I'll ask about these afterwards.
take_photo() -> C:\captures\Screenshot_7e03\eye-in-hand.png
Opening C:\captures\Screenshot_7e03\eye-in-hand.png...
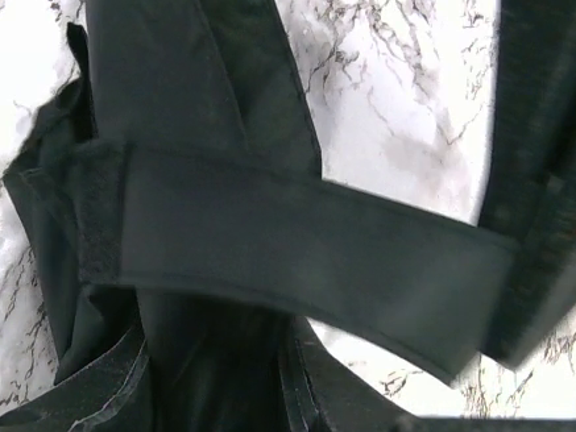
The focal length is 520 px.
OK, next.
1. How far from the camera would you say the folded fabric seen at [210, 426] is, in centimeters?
9.9 centimetres.
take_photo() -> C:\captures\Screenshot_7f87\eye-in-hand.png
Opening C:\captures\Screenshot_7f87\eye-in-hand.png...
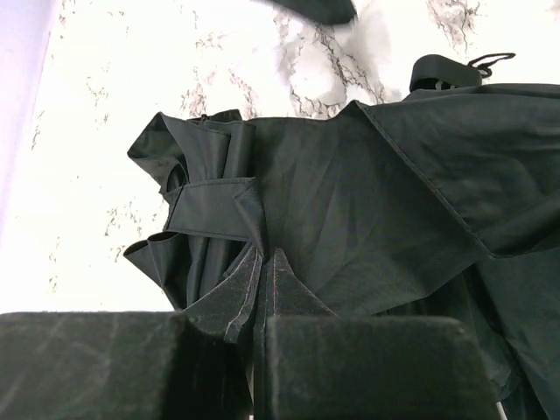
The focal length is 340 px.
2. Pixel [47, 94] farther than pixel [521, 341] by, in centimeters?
26.4 centimetres.
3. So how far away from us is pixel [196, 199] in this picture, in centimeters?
18.7 centimetres.
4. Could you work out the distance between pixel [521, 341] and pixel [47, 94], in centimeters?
57.0 centimetres.
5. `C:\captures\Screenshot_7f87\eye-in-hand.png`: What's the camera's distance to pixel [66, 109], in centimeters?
43.3 centimetres.
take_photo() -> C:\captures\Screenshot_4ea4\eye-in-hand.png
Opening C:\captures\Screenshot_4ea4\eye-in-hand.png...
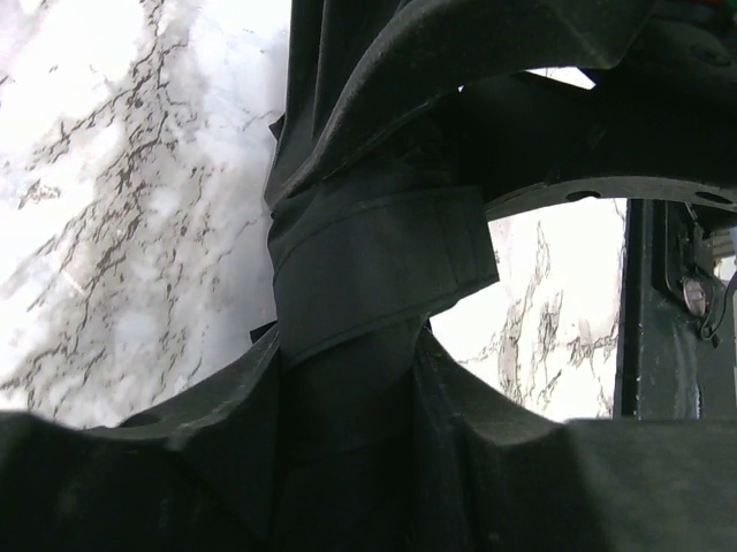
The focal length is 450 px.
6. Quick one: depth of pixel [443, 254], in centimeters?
12.0 centimetres.
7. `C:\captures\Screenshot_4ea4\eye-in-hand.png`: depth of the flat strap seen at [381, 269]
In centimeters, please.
11.2 centimetres.
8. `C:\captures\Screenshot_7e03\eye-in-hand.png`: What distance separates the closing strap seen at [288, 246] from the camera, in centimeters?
9.0 centimetres.
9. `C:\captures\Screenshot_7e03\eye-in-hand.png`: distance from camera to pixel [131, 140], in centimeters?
9.5 centimetres.
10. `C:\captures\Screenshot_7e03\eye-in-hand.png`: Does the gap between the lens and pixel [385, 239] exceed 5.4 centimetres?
Yes.
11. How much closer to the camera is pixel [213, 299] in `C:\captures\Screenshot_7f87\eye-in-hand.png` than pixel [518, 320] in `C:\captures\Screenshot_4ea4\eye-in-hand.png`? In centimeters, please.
13.6 centimetres.
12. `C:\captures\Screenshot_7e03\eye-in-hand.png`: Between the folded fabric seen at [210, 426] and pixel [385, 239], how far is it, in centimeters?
5.1 centimetres.
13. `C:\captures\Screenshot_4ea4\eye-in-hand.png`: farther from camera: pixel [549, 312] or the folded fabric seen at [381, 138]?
Pixel [549, 312].
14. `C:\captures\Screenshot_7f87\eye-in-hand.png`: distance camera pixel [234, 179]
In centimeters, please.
17.6 centimetres.
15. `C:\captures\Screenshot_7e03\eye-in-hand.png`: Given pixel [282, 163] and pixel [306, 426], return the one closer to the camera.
Pixel [306, 426].
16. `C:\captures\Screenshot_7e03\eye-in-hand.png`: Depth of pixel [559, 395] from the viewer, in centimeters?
24.2 centimetres.
